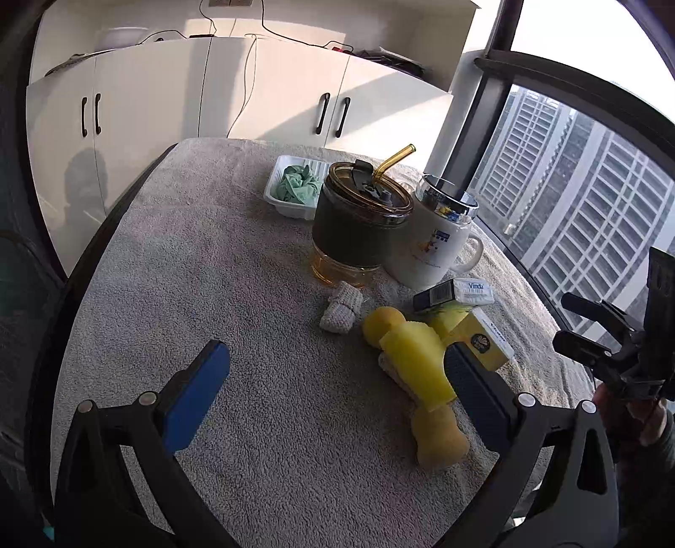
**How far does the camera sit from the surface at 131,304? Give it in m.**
about 0.187 meters

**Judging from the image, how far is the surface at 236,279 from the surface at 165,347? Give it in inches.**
about 4.0 inches

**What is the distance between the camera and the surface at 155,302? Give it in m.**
about 0.198 meters

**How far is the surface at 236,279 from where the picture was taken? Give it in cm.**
about 24.9 centimeters

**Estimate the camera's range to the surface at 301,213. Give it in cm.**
about 34.1 centimeters

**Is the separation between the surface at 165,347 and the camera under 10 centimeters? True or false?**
false

